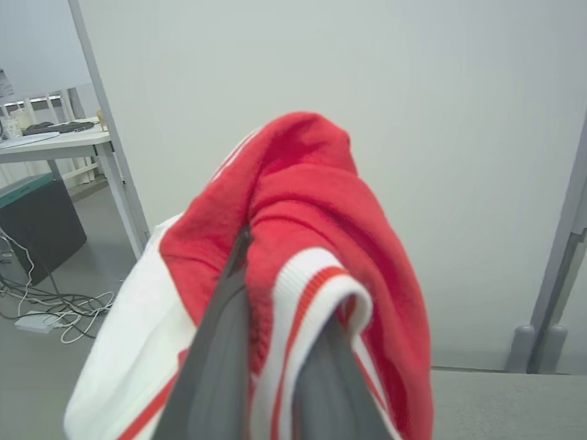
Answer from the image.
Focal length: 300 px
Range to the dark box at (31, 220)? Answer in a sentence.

In this image, the depth of the dark box at (31, 220) is roughly 140.6cm.

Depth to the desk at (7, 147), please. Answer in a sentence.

The desk at (7, 147) sits 84.7cm from the camera.

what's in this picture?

A gripper holding a bunched-up red and white cloth item in front of a pale panel, with a desk off to the left.

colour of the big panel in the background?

Pale grey-white

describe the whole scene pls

Dark gripper fingers are pinching a piece of red and white fabric with striped edging in the middle of the view. Behind it is a plain light panel in a grey frame. On the left there's a white-topped desk, a dark box on the floor and a tangle of cables.

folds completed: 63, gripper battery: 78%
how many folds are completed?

63 folds

